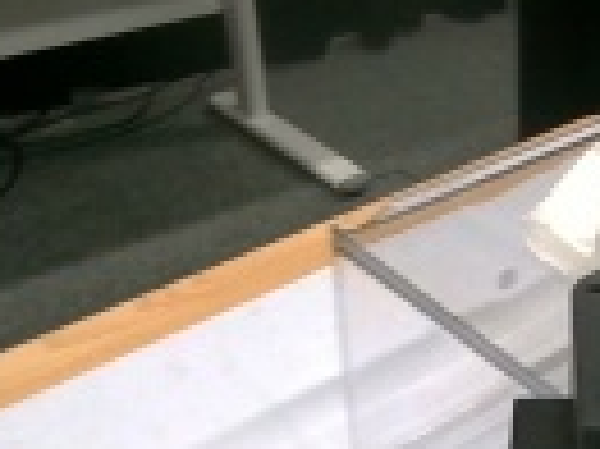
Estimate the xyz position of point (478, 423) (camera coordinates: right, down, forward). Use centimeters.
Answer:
(5.1, 5.8, 28.2)

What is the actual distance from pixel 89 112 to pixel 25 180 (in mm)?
285

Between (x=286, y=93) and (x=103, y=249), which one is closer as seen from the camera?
(x=103, y=249)

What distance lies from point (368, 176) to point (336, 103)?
37.8 centimetres

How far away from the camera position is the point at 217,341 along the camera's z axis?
460 millimetres

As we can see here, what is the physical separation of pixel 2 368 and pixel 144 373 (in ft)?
0.251

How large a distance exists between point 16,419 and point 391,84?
1.914 m

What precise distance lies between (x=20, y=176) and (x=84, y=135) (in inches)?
7.00

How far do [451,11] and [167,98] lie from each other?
0.799 m

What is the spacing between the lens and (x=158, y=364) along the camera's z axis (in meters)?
0.450

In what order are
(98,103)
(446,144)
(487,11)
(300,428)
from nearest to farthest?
(300,428) < (446,144) < (98,103) < (487,11)

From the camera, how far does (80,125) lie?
2163 mm

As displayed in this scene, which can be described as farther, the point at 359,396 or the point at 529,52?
the point at 529,52

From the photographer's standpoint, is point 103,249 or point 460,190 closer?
point 460,190

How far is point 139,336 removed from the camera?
495 mm

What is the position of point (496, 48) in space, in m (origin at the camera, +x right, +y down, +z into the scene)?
(0.484, -0.435, 2.437)

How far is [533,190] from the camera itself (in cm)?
36.5

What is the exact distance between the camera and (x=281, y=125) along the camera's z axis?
6.701ft

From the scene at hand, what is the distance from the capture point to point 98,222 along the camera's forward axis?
1.834 meters

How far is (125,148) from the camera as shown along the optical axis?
6.761ft

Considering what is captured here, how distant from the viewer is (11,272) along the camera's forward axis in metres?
1.717

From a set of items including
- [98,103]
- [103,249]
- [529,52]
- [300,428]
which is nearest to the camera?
[300,428]

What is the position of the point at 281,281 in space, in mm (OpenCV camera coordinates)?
(-7, 29, 513)
